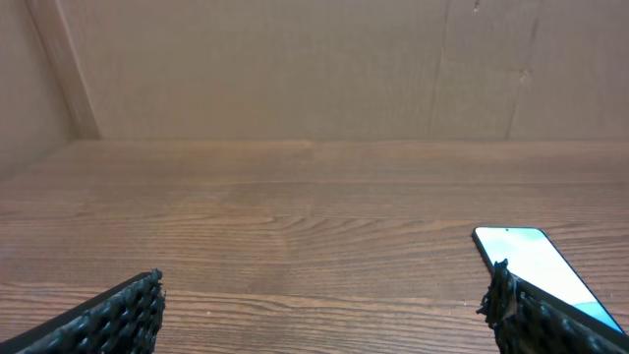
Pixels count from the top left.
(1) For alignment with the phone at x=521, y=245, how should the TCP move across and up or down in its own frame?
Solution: Go 22.0 centimetres to the right and 14.2 centimetres down.
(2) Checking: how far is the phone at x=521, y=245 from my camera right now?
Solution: About 33.9 centimetres.
